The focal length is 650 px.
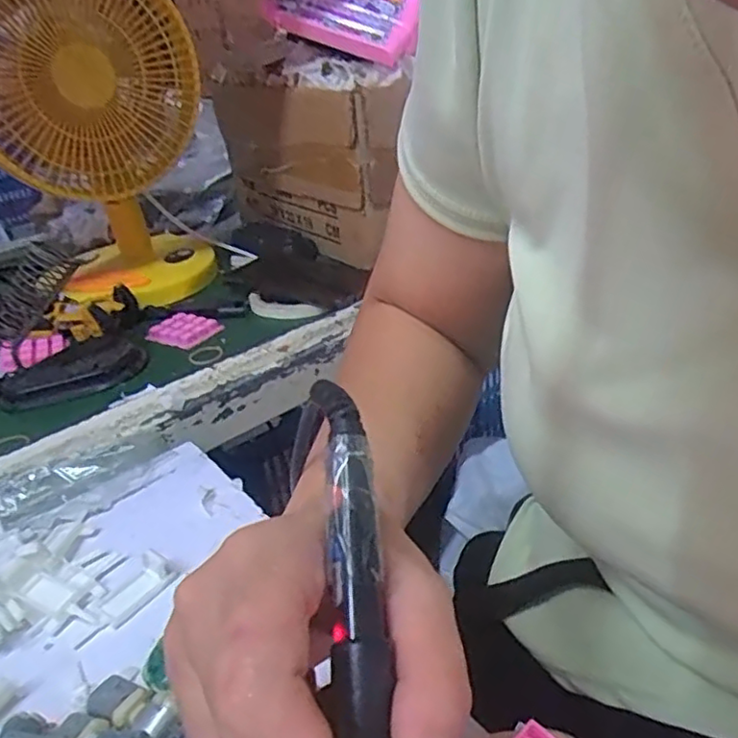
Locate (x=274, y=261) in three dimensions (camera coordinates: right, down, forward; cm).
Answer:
(-10.6, -12.0, 74.3)

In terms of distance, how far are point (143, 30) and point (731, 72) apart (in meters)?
0.621

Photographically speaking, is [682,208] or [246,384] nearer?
[682,208]

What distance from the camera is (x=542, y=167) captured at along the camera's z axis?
248 mm

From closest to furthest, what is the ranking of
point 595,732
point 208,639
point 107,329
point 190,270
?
point 208,639 → point 595,732 → point 107,329 → point 190,270

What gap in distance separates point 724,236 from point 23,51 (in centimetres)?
63.2

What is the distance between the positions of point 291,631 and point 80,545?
0.937 feet

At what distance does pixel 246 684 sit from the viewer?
0.470 feet

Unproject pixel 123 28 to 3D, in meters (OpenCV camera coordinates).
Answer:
(-0.229, -0.317, 0.627)

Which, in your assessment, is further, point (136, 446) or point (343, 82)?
point (343, 82)

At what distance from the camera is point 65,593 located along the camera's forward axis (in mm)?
359

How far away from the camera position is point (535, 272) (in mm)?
264

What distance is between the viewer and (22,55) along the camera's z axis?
60.0 cm

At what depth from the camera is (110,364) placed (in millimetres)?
568

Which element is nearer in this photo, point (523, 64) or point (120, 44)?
point (523, 64)

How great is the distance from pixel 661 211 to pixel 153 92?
0.606m

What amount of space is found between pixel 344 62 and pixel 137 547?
509 mm

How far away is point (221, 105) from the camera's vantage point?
890mm

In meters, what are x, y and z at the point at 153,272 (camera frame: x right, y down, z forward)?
(-0.233, -0.104, 0.719)

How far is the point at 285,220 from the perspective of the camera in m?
0.822

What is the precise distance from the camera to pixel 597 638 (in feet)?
1.066

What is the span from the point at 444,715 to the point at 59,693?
0.231 meters

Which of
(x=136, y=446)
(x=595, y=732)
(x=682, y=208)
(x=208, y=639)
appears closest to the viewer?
(x=208, y=639)
